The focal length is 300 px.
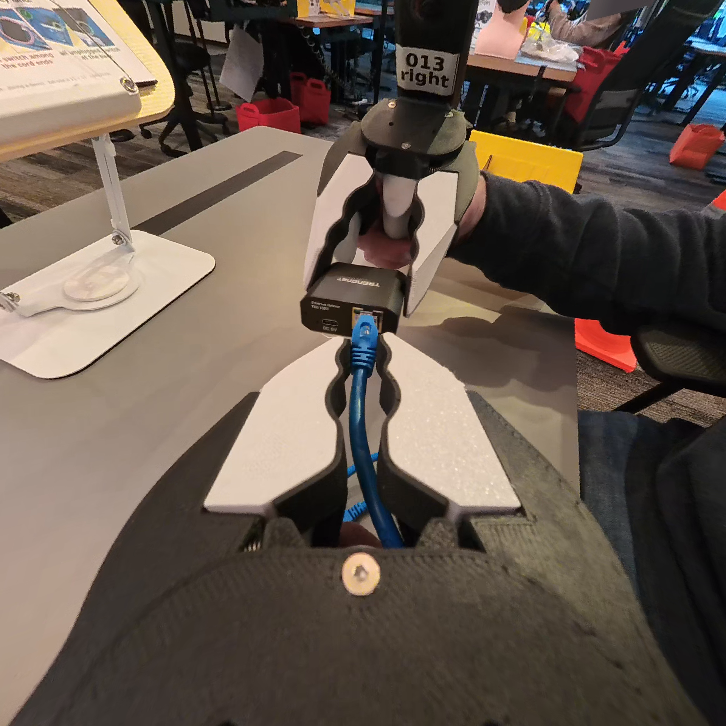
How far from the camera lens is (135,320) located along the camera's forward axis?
32.9 cm

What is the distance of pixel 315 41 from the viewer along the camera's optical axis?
245.1 cm

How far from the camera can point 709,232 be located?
0.277 m

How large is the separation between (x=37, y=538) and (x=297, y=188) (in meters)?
0.579

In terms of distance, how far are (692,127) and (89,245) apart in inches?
194.23

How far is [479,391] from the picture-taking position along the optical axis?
310mm

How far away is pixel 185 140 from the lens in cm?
250.0

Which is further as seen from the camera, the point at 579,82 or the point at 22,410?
the point at 579,82

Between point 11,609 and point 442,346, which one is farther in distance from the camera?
point 442,346

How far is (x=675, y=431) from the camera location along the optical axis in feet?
1.004

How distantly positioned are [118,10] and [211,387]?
37.3 centimetres

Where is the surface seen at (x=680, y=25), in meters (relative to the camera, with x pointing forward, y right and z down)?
(1.524, 1.590, -1.688)

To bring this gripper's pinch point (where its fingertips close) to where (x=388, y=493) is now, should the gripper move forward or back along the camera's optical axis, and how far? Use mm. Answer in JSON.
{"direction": "back", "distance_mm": 70}

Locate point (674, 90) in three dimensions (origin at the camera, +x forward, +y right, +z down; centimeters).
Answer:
(411.7, 421.4, -367.8)

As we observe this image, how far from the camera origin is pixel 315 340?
33.6 cm

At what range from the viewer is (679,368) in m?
0.263

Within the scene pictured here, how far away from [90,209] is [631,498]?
2.511 feet

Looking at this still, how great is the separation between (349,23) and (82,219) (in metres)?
3.535

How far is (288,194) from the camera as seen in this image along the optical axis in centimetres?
54.9

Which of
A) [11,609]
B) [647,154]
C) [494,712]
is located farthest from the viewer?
[647,154]

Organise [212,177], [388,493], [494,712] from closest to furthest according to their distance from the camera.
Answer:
[494,712] → [388,493] → [212,177]

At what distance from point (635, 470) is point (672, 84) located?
701.0 cm

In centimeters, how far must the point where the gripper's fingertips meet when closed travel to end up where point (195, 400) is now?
21.1

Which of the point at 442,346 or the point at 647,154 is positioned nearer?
the point at 442,346

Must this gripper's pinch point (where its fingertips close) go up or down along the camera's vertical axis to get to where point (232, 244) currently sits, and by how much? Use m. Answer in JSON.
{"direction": "up", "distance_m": 0.159}

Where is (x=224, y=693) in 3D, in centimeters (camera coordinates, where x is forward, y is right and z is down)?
(3.8, -1.7, 4.1)

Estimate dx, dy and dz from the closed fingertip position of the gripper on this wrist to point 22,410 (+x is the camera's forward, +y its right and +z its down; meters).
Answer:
(0.118, -0.292, 0.051)
